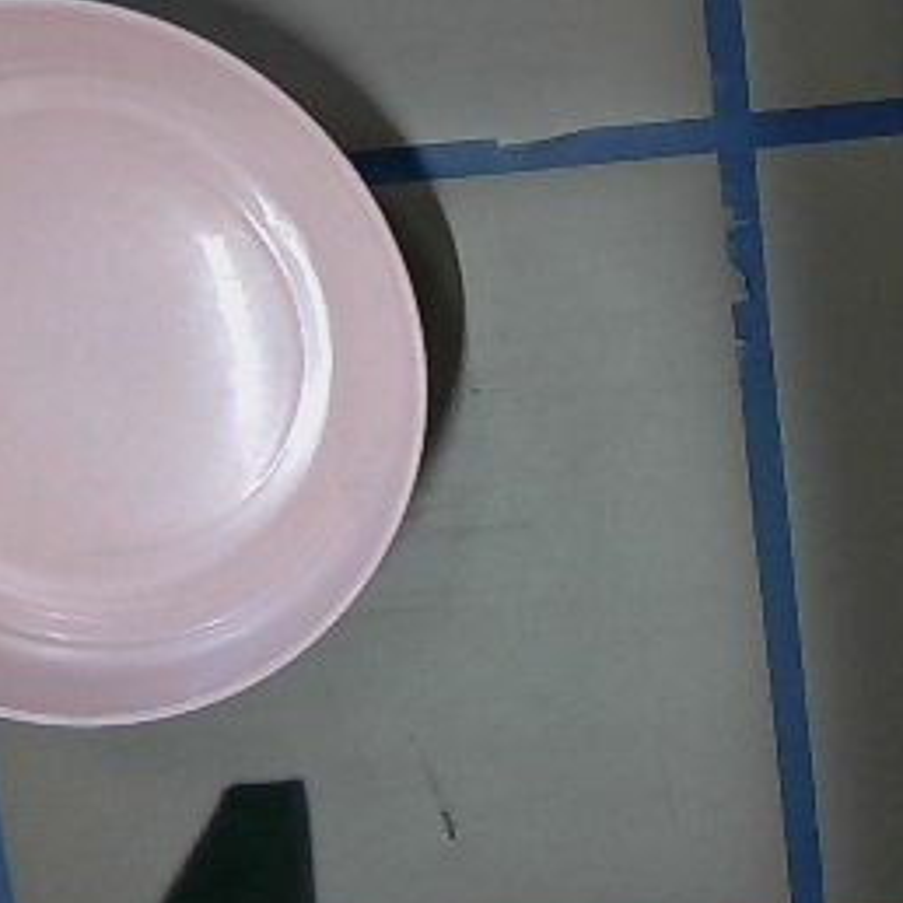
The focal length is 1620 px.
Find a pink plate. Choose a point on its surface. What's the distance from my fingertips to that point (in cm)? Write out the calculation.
Where the fingertips would meet: pixel (796, 807), depth ≈ 16.0 cm
Pink plate: pixel (57, 376), depth ≈ 45.9 cm
Forward = object depth - fingertip depth = 45.9 - 16.0 = 29.9 cm
Right of the fingertips ≈ -18.7 cm
Down from the fingertips ≈ -1.3 cm
Total distance = √(forward² + right² + down²) = √(29.9² + (-18.7)² + (-1.3)²) = 35.3 cm
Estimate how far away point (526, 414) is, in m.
0.459
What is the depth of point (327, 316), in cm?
45.0
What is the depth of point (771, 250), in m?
0.447
